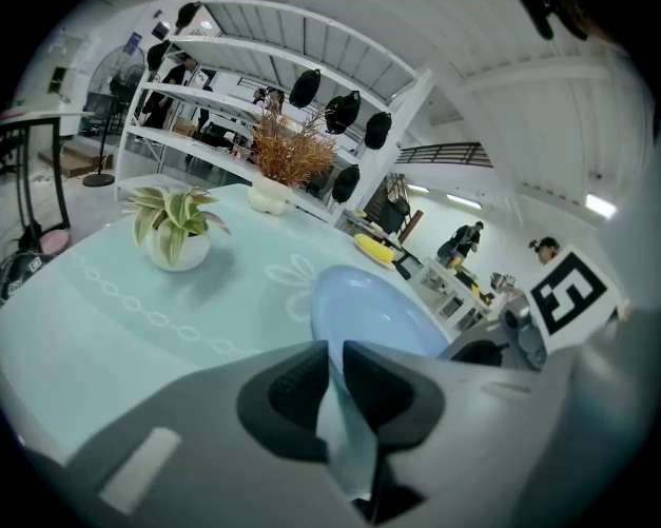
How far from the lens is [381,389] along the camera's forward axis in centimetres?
6.6

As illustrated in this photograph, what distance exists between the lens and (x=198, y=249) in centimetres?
12.4

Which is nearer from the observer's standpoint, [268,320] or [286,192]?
[268,320]

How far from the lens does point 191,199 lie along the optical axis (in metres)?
0.096

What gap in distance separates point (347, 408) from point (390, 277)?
422mm

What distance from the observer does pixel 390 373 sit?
0.061 m

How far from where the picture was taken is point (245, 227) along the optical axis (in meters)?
0.264

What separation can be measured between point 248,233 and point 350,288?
200 millimetres

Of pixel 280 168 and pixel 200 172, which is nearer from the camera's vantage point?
pixel 280 168

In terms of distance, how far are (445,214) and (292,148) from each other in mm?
5507

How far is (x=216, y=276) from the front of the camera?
0.492ft

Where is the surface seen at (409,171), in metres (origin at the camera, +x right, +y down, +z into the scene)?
(2.803, -3.313, 4.806)

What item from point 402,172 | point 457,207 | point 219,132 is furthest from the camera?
point 402,172

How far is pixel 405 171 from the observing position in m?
4.932

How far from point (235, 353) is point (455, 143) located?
600.0cm

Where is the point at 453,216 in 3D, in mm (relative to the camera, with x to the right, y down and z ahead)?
(3705, -1427, 3936)

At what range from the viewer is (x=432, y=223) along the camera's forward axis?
448.8 cm

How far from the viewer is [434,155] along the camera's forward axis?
3.856m

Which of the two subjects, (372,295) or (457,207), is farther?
(457,207)

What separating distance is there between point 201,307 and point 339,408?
0.145m

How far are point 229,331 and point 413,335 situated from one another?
10.81 inches

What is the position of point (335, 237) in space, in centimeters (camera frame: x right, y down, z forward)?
(1.7, -8.7, 51.6)

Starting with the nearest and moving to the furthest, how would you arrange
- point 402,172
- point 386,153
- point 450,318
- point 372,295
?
point 372,295 → point 450,318 → point 386,153 → point 402,172
